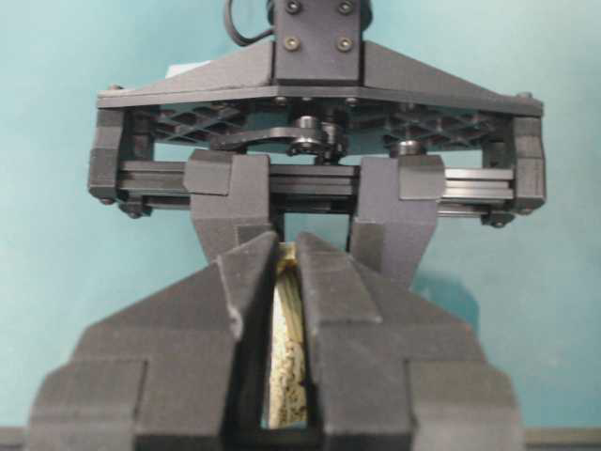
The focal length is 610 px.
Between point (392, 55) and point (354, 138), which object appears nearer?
point (392, 55)

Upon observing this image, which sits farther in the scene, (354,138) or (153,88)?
(354,138)

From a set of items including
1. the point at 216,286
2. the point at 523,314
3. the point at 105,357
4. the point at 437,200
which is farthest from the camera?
the point at 523,314

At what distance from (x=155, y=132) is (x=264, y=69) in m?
0.051

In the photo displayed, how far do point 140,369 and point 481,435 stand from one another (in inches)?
1.78

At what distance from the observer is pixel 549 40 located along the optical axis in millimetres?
381

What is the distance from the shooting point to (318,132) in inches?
7.35

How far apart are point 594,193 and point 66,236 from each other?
24.5 centimetres

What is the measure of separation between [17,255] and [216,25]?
0.698 feet

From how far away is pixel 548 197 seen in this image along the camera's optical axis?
28.4cm

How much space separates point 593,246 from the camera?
26.2 centimetres

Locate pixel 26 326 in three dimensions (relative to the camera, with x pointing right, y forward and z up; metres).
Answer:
(-0.108, 0.243, -0.037)

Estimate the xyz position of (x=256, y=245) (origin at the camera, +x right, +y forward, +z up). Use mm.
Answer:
(-10, 147, -3)

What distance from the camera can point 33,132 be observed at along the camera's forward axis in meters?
0.332

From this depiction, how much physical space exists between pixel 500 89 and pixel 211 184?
228 millimetres

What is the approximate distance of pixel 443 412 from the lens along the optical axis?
78mm

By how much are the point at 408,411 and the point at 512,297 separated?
0.591 feet

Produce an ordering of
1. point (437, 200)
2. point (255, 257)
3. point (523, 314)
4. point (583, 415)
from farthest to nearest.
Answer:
point (523, 314) > point (583, 415) > point (437, 200) > point (255, 257)

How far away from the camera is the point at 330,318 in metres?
0.098

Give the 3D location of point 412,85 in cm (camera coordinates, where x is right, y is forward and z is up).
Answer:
(3.4, 18.1, 4.4)

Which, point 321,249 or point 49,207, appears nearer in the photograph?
point 321,249

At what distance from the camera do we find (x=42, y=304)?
0.250 m

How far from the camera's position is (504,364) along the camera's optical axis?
0.221 m
